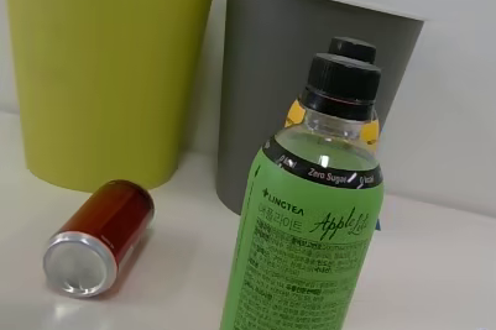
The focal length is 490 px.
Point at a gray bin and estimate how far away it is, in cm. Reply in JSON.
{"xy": [269, 45], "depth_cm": 42.0}
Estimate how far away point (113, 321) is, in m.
0.333
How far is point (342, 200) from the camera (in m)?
0.196
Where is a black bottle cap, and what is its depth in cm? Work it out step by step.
Position in the image: (339, 87)
Endpoints: (308, 78), (375, 95)
Size in pixels = sqrt((375 - 308)**2 + (95 - 78)**2) = 69 px
Actual size ~ 2.8 cm
Depth = focal length * actual size / size in pixels = 490 * 2.8 / 69 = 19.9 cm
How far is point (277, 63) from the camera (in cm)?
42.4
